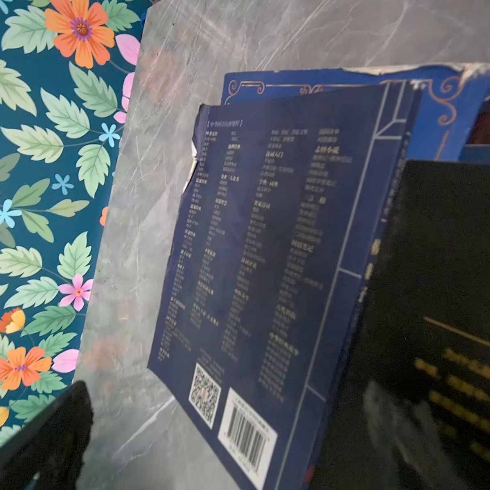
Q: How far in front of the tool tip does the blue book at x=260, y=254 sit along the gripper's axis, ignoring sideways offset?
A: 7 centimeters
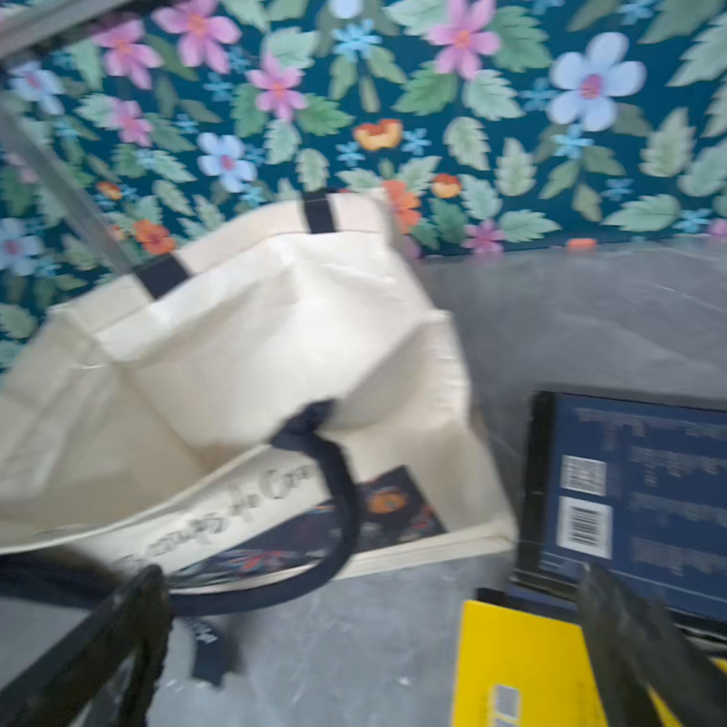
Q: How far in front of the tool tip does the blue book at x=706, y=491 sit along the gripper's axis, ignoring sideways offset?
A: 16 centimeters
